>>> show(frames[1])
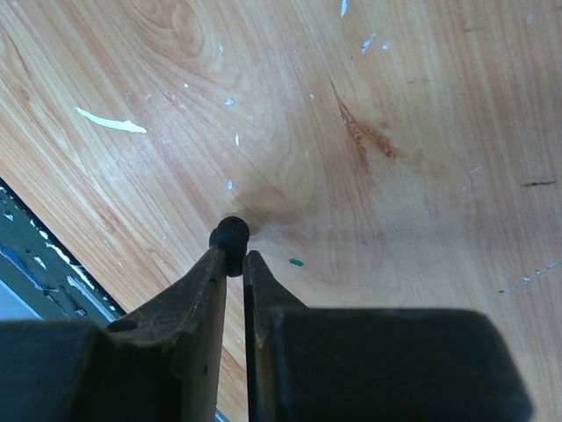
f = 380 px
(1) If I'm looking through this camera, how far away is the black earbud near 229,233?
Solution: 14.9 centimetres
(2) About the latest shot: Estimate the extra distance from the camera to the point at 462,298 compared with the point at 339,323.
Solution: 10.8 centimetres
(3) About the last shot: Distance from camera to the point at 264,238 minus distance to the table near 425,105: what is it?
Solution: 5.5 centimetres
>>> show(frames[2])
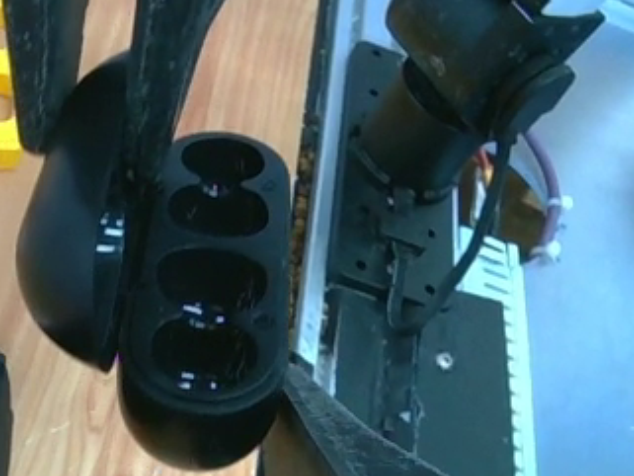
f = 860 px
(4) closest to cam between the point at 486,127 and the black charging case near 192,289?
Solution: The black charging case near 192,289
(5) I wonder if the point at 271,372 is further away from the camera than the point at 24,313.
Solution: No
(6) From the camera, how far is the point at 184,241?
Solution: 12.9 centimetres
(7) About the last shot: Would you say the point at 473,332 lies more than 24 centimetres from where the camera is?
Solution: Yes
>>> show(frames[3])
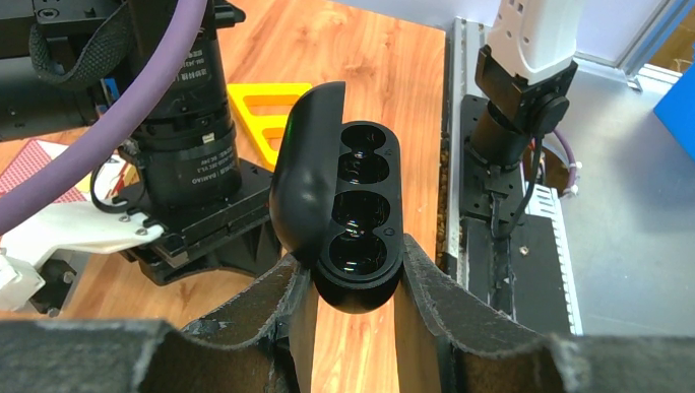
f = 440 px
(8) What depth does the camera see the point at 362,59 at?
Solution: 59.4 centimetres
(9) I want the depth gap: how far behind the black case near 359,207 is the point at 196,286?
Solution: 23.1 centimetres
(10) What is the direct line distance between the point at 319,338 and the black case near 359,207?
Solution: 24.9 centimetres
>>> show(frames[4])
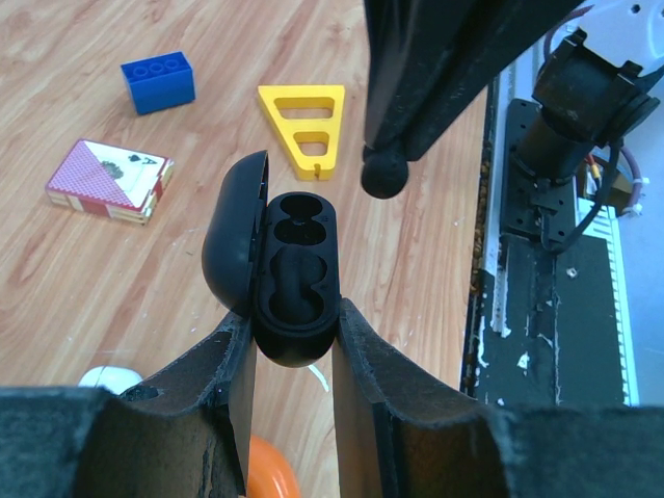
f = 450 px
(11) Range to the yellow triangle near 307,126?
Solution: 46.2 centimetres
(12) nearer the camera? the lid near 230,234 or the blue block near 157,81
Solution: The lid
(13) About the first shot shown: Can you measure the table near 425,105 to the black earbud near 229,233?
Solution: 8.3 centimetres
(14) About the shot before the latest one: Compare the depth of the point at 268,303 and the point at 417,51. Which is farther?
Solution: The point at 417,51
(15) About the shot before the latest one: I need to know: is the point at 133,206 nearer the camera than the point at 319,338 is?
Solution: Yes
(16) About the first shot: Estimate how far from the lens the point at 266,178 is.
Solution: 13.8 centimetres
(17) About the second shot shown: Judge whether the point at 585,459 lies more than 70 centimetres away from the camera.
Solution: No
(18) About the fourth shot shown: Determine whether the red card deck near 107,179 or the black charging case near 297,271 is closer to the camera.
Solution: The black charging case
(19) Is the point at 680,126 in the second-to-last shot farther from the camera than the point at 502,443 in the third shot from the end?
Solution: Yes
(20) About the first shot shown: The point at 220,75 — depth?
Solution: 11.8 centimetres
